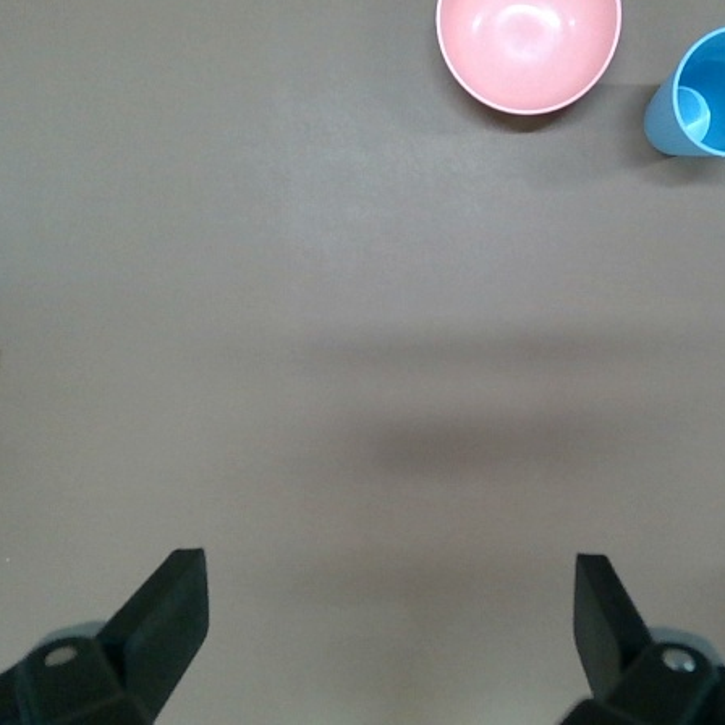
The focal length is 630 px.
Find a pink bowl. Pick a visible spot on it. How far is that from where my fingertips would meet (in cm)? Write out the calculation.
Where the fingertips would meet: at (396, 567), depth: about 16.4 cm
Pink bowl: at (528, 16), depth: about 49.1 cm
Forward = object depth - fingertip depth = 49.1 - 16.4 = 32.7 cm
Right of the fingertips: about 8.2 cm
Down from the fingertips: about -31.4 cm
Total distance = sqrt(forward^2 + right^2 + down^2) = sqrt(32.7^2 + 8.2^2 + (-31.4)^2) = 46.1 cm
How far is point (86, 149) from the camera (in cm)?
52.3
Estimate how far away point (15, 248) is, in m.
0.537
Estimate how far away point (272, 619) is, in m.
0.589
